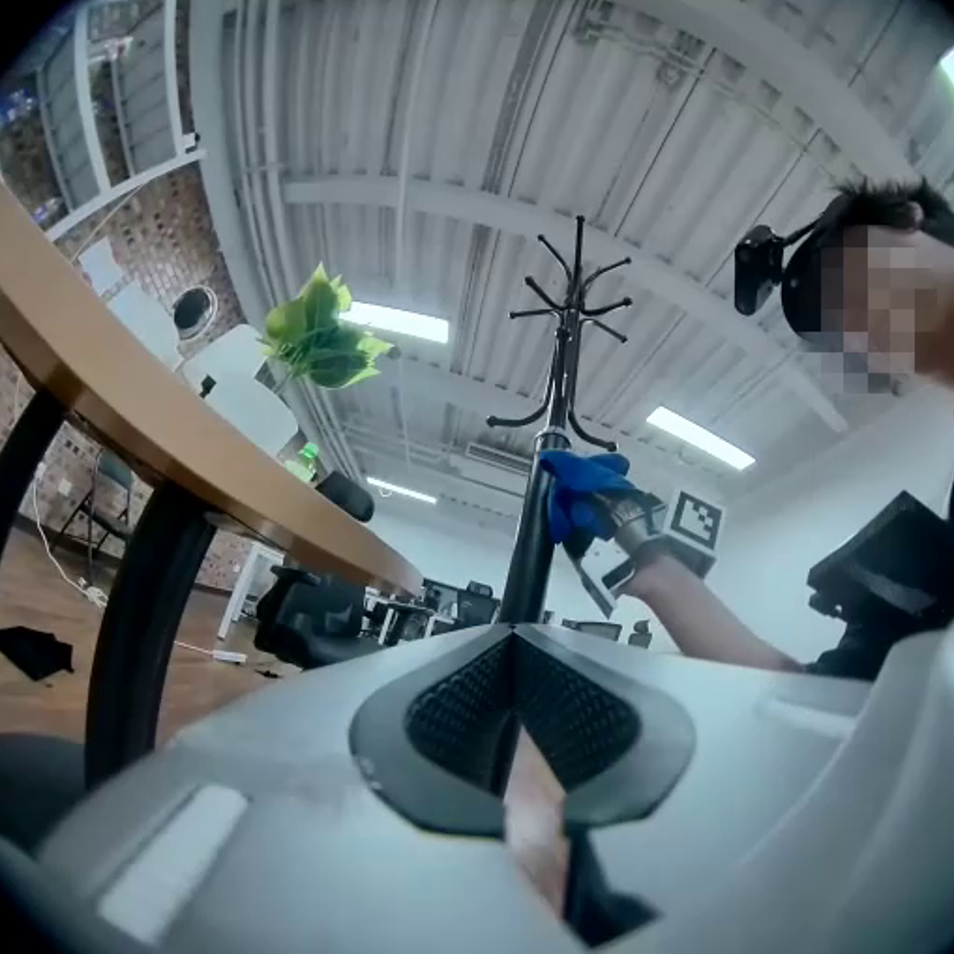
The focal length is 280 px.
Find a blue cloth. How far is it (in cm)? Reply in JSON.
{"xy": [580, 475], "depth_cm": 31.1}
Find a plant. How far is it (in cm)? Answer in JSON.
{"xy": [321, 349], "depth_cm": 29.3}
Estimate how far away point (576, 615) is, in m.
5.090
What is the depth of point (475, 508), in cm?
554.2
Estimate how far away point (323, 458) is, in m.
4.070
